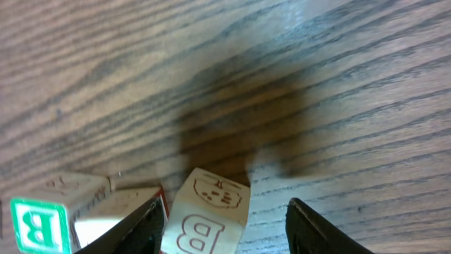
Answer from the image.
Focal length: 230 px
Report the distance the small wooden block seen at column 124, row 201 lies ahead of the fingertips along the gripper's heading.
roughly 1.8 centimetres
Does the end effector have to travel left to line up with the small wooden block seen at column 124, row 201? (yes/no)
yes
